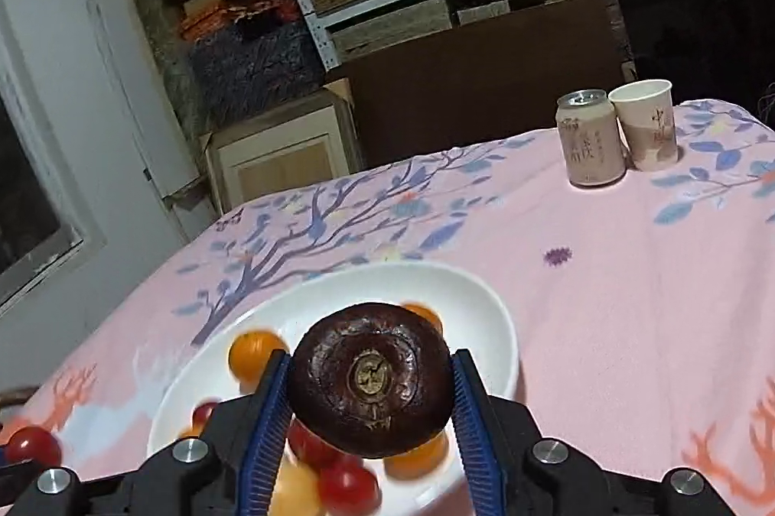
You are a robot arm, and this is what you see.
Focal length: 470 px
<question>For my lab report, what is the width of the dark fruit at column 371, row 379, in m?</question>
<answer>0.040 metres</answer>
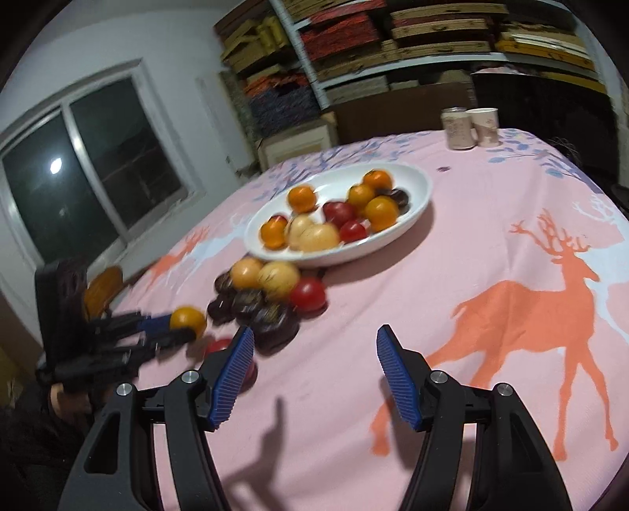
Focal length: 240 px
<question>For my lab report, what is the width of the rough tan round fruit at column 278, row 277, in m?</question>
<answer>0.035 metres</answer>
